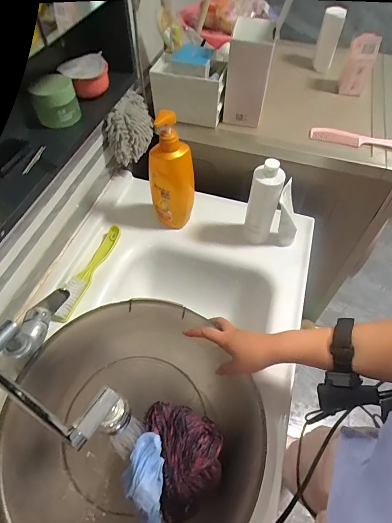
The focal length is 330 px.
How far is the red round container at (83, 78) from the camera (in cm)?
52.4
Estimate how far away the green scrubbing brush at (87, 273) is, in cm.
67.3
